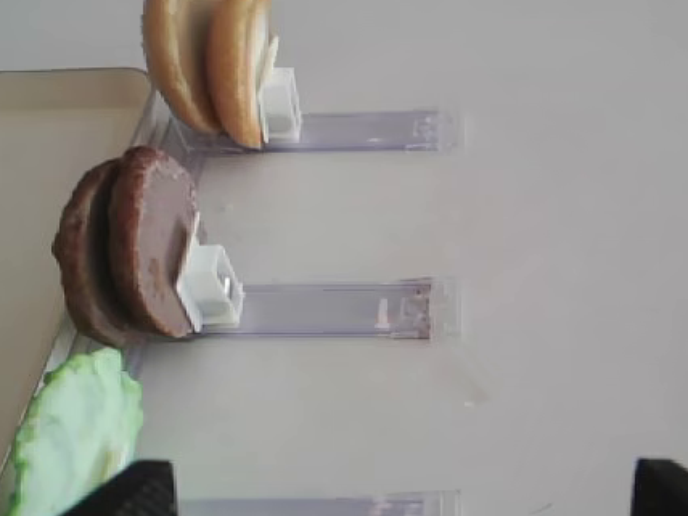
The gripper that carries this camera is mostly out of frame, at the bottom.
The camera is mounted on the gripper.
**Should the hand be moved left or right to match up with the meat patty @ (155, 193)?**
Left

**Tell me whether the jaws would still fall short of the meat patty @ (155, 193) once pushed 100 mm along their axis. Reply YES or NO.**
YES

